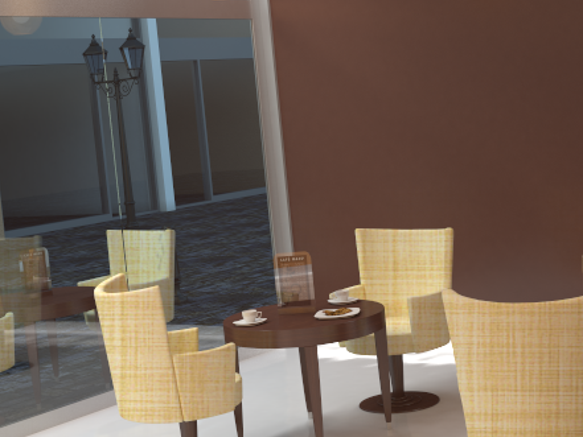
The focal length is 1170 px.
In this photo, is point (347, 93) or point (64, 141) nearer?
point (64, 141)

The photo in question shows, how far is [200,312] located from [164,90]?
1576 mm

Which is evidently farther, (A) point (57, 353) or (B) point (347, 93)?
(B) point (347, 93)

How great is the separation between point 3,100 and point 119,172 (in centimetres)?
101

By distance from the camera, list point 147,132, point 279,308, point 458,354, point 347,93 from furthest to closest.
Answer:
point 347,93 > point 147,132 > point 279,308 > point 458,354

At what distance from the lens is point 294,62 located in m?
8.78

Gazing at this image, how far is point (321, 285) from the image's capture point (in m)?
8.89

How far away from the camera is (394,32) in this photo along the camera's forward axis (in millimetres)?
8200

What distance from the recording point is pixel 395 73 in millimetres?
8239

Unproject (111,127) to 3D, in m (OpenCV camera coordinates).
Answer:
(-1.17, -0.60, 7.67)

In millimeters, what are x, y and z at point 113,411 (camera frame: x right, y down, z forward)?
(-1123, 1215, 7475)

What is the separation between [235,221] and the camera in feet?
28.3

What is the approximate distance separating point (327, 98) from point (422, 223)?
1.20 metres

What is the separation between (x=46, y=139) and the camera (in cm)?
724

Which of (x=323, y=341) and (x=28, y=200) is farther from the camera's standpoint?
(x=28, y=200)

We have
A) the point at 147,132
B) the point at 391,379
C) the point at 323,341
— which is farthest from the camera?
the point at 147,132

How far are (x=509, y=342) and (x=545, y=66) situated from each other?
3559 millimetres

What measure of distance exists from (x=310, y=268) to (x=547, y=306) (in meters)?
2.24

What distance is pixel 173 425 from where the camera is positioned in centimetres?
696

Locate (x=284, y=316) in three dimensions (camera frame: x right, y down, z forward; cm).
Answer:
(-3, 52, 633)

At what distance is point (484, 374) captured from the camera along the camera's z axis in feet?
14.5

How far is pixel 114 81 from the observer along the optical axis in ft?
25.2

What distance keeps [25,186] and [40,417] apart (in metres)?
1.40
